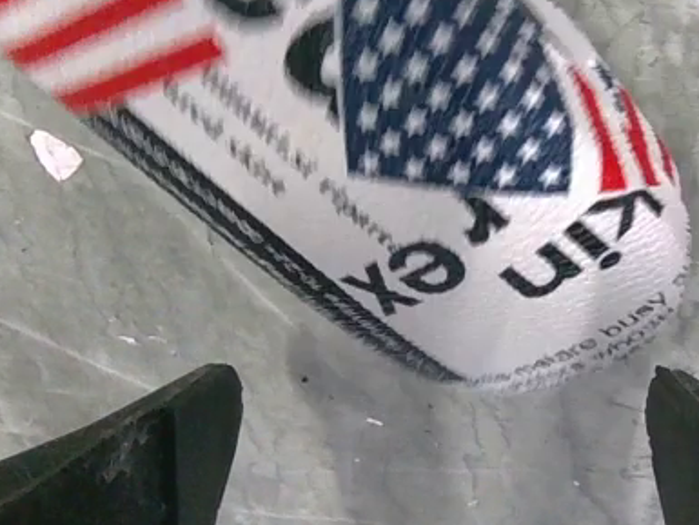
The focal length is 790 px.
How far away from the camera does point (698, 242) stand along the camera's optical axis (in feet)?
0.449

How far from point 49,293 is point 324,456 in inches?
2.77

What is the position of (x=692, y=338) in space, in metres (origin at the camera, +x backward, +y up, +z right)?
(-0.147, -0.015, 0.068)

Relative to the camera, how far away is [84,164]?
16.3 centimetres

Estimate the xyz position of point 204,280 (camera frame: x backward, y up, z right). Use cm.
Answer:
(-17.0, -0.4, -2.9)

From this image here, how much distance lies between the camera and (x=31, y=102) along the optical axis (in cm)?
15.9

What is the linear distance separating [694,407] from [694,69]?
0.180ft

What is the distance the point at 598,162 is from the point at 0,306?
0.141m

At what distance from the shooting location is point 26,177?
0.168 meters

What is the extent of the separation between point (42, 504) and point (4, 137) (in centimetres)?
9.7

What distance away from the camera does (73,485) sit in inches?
3.72

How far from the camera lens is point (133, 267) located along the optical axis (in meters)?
0.173

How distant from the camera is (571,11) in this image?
0.124 m

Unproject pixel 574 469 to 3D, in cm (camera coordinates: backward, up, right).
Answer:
(-17.1, -4.7, 5.1)

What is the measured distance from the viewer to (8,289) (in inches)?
7.27

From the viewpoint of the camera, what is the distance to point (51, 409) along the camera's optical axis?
7.93 inches
